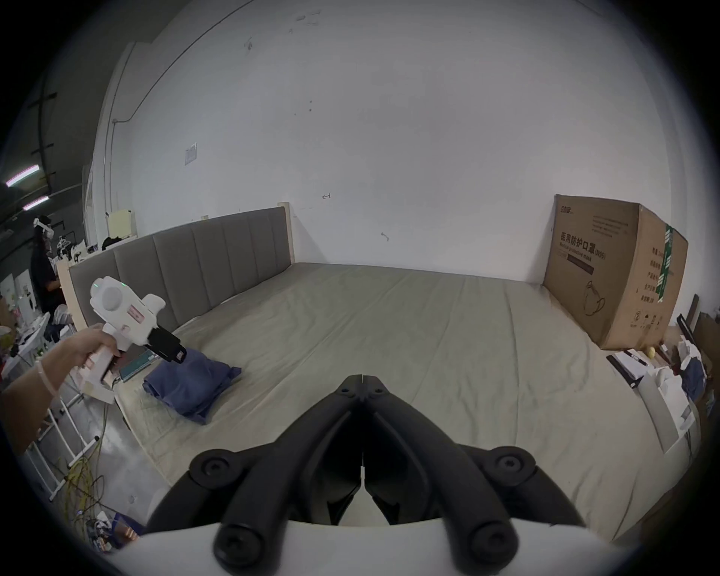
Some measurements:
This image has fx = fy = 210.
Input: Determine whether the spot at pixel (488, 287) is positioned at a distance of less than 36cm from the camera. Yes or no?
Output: no
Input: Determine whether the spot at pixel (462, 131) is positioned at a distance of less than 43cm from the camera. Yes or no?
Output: no
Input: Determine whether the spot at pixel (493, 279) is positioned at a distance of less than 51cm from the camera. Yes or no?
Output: no
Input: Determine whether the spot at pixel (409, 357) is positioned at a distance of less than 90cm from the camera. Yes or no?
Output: yes
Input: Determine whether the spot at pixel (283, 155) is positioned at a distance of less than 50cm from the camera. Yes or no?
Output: no
